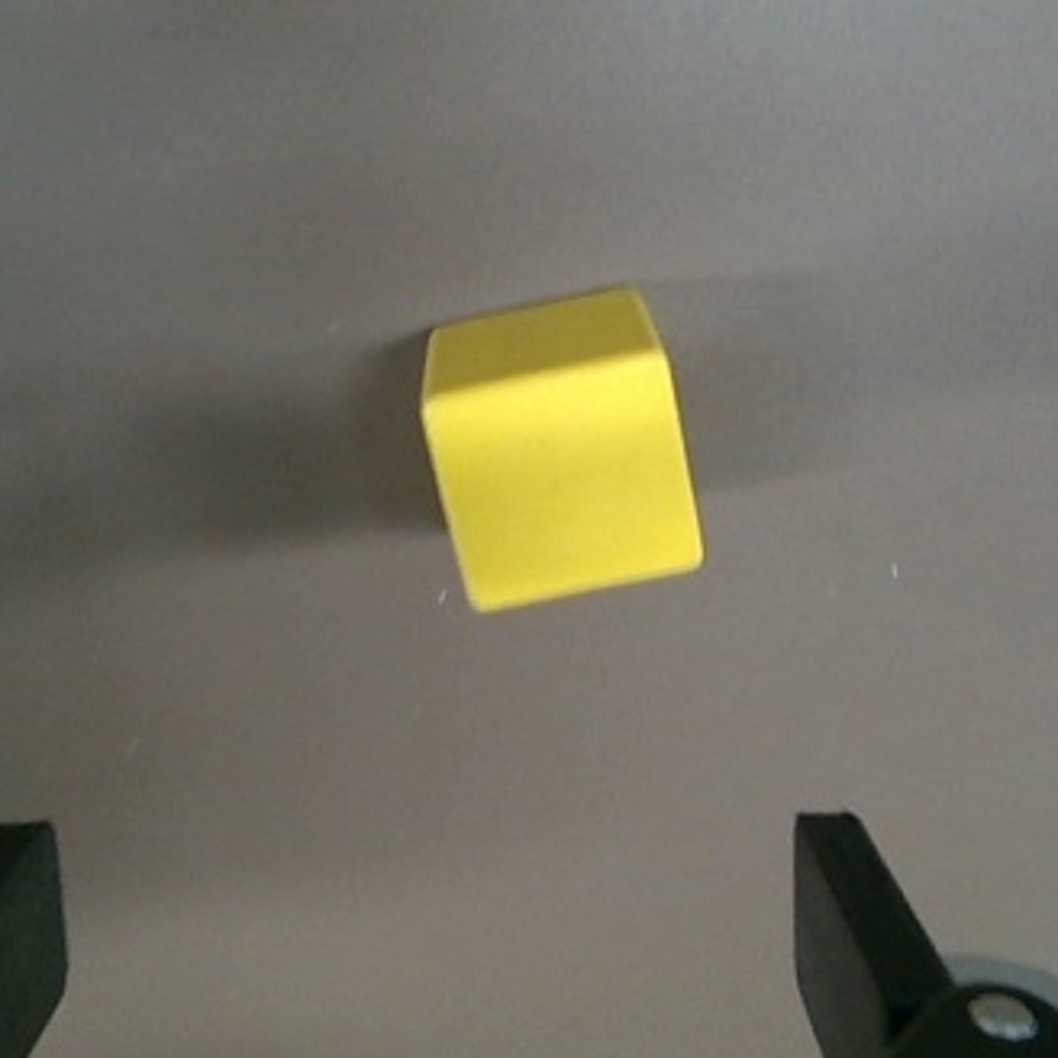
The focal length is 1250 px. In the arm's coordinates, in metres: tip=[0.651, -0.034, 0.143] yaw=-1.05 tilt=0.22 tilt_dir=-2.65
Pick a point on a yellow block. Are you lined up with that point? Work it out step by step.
Yellow block: pixel (549, 398)
Going straight down, the gripper lands at: (456, 515)
Gap right in the picture: about 0.019 m
Gap up in the picture: about 0.026 m
Picture right, in the arm's axes = (cos(yaw), sin(yaw)) = (cos(-1.05), sin(-1.05)) = (0.498, -0.867)
Picture up, in the arm's axes = (-sin(yaw), cos(yaw)) = (0.867, 0.498)
Move = gap right * picture right + gap up * picture up = 0.019 * (0.498, -0.867) + 0.026 * (0.867, 0.498) = (0.032, -0.004) m
New position = tip + move = (0.651, -0.034) + (0.032, -0.004) = (0.683, -0.038) m
Length of the move = sqrt(0.032^2 + (-0.004)^2) = 0.032 m
Lined up (within 0.02 m)? 0.032 >= 0.02, so no
